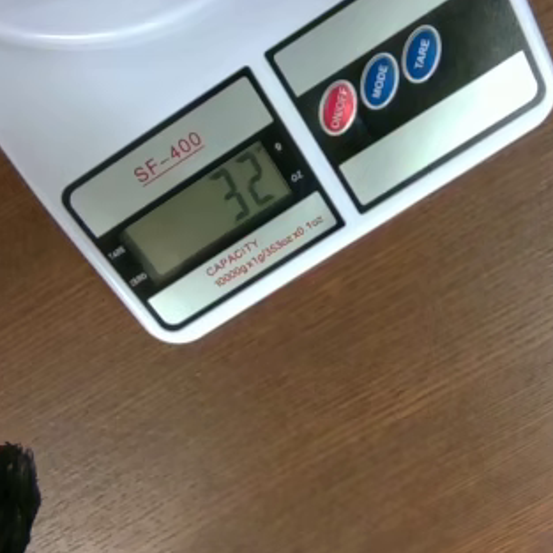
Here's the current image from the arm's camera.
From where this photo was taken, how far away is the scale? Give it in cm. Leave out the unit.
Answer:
16.7
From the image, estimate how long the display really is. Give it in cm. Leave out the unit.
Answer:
5.1
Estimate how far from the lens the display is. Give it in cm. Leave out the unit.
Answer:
17.6
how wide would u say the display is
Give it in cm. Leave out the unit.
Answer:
1.9
